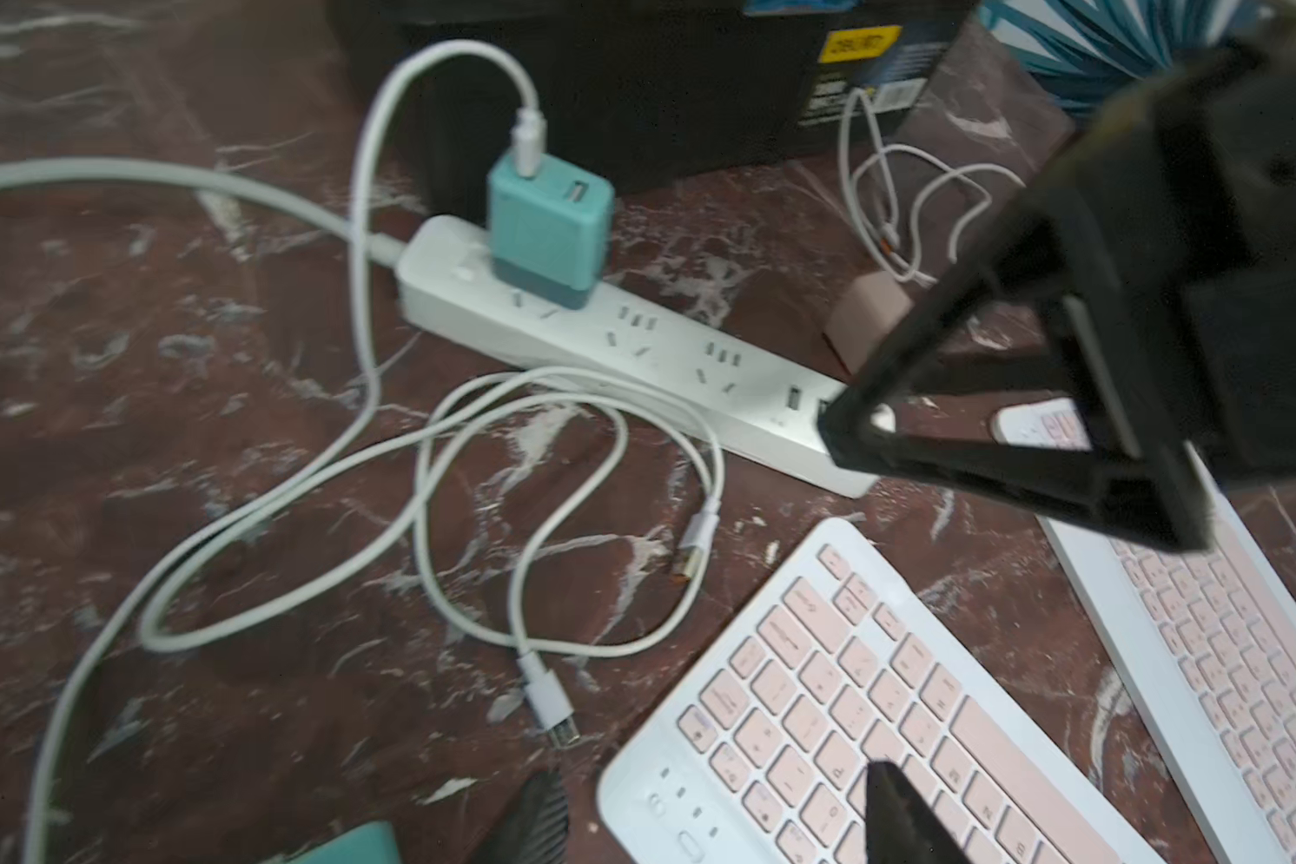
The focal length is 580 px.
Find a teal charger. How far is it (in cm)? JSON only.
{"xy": [549, 210], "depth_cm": 20.9}
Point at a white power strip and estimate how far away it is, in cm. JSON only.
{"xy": [757, 395], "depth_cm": 25.9}
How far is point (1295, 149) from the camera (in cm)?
6.8
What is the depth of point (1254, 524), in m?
0.36
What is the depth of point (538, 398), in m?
0.24
